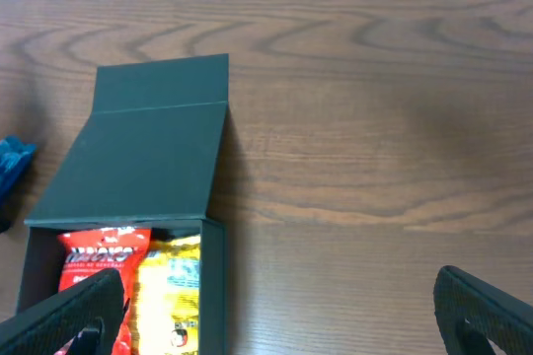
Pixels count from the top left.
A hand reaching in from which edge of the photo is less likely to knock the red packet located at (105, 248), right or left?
right
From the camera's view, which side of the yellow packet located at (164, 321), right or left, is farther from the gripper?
left
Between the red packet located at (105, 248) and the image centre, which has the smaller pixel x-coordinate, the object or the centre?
the object
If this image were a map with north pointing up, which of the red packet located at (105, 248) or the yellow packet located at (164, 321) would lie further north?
the red packet
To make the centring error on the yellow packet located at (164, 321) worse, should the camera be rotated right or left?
right
